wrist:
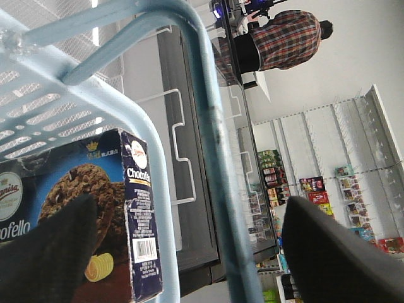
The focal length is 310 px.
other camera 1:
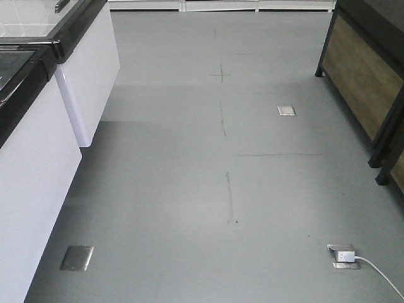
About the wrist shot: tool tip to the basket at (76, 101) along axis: 0.127 m.
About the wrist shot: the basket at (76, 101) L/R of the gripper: Left.
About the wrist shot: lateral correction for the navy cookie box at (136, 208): 0.040 m to the left.
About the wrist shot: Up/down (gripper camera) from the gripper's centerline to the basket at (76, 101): Up.
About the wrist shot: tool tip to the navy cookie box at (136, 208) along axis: 0.088 m.
